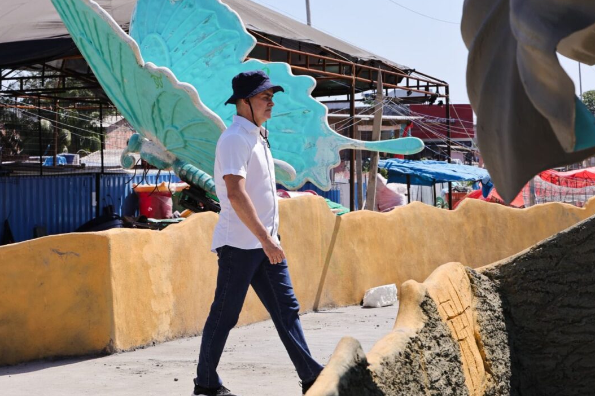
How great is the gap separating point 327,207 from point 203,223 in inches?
86.0

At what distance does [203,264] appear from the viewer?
7.99 meters

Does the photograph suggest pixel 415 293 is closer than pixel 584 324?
Yes

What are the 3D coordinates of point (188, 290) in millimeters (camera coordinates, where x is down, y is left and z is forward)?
(806, 954, 7772)

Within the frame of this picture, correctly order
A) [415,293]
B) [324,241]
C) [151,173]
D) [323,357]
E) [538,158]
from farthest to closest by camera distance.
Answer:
[151,173]
[324,241]
[323,357]
[415,293]
[538,158]

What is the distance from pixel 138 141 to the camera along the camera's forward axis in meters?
11.0

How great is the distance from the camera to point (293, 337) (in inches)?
195

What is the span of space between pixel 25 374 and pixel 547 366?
12.5 ft

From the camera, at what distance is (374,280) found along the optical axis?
1070cm

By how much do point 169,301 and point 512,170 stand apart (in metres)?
5.66

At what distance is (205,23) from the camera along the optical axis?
11.4 metres

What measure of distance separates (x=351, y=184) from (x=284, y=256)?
1113 cm

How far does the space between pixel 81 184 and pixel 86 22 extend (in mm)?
9724

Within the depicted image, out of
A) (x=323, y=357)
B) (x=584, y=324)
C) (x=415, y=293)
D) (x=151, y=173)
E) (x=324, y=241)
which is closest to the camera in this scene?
(x=415, y=293)

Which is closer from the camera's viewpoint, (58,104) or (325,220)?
(325,220)

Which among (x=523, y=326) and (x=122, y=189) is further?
(x=122, y=189)

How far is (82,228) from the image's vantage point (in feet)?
54.0

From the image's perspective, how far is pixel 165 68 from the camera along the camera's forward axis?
9.16m

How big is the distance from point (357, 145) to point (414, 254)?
1.78 m

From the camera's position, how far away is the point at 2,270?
6.79 metres

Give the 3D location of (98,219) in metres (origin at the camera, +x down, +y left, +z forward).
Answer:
(0.39, 3.65, 16.34)

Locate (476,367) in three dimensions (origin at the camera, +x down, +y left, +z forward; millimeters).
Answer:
(724, -765, 3787)

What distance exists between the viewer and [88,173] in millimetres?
19214
